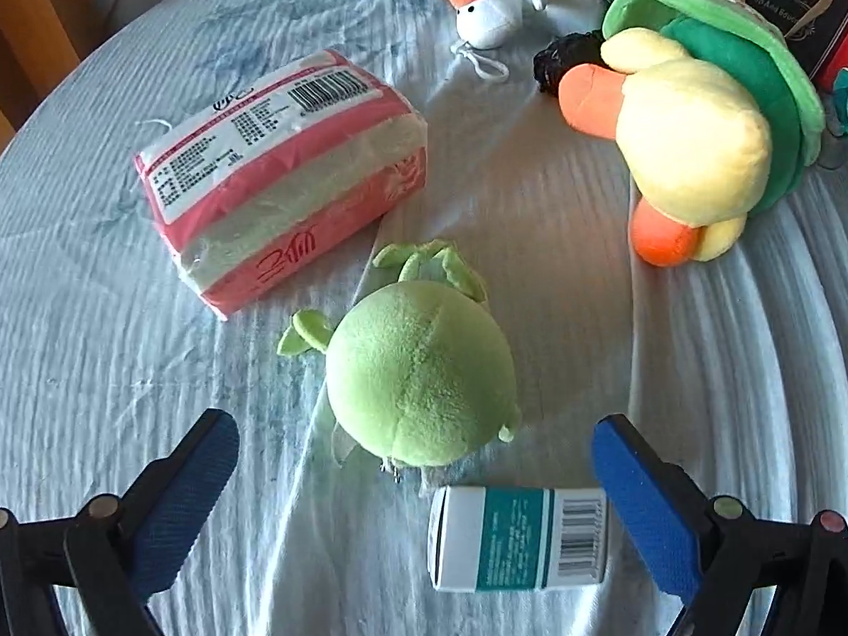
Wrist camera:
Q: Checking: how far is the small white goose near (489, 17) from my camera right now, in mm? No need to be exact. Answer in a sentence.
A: From the lens, the small white goose near (489, 17) is about 255 millimetres away.
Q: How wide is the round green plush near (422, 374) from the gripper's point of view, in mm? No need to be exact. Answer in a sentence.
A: A gripper closing on the round green plush near (422, 374) needs an opening of about 64 millimetres.
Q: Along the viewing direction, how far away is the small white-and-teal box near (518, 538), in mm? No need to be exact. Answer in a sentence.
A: From the lens, the small white-and-teal box near (518, 538) is about 122 millimetres away.
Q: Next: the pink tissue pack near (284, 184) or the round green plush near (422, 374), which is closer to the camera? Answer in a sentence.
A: Between the pink tissue pack near (284, 184) and the round green plush near (422, 374), the one that comes first in depth is the round green plush.
